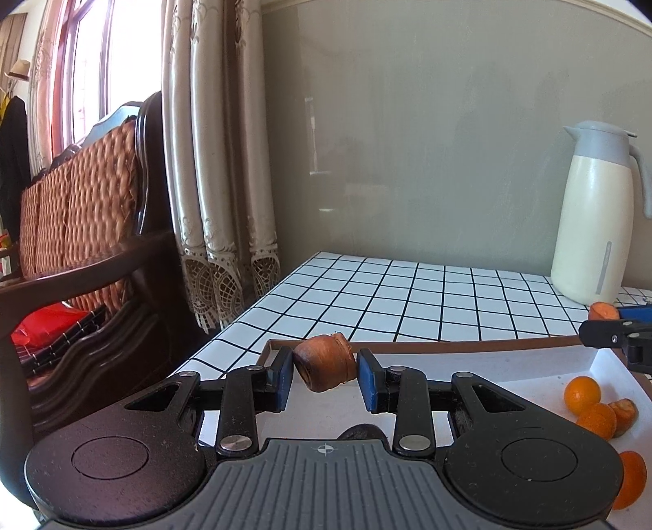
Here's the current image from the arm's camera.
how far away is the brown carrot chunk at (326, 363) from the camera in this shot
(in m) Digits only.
0.138
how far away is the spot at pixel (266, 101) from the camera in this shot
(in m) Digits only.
0.538
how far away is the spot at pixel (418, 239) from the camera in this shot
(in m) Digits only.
0.537
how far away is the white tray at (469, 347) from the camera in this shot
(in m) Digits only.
0.226
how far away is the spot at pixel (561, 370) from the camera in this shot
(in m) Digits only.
0.218
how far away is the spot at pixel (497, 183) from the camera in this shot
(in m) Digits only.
0.445
